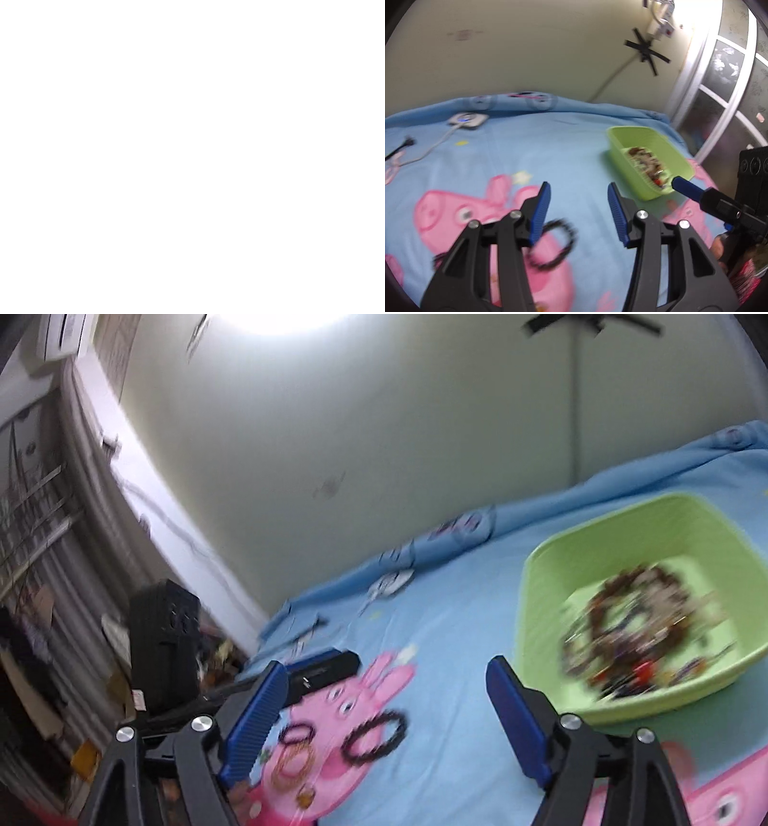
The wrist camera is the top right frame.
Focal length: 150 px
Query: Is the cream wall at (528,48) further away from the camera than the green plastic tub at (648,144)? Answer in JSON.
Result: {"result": false}
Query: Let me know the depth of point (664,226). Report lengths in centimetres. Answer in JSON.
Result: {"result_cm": 6.5}
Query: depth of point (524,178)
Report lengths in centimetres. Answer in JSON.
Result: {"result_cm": 21.2}
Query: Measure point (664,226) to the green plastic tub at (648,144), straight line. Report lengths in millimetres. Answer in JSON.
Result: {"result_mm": 325}
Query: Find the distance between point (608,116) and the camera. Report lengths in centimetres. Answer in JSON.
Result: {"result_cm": 41.2}
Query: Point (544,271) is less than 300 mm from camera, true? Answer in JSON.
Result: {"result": true}
